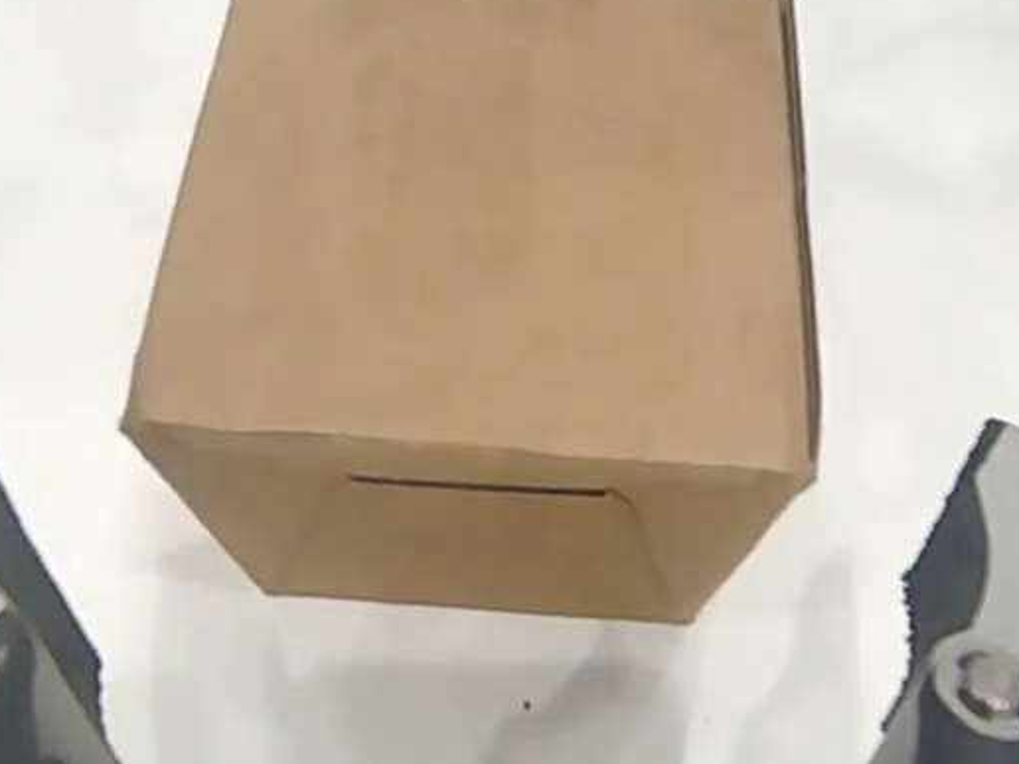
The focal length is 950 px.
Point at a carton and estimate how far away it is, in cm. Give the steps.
Pixel: (482, 235)
Edges: (164, 244), (810, 258)
Size in pixels = √((810 − 164)² + (258 − 244)²) = 646 px
Physical size ≈ 7.9 cm
Depth = focal length × physical size / size in pixels = 950 × 7.9 / 646 = 11.6 cm
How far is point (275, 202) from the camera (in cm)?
12.0
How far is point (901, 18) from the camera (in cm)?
24.6
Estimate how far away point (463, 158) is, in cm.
12.3
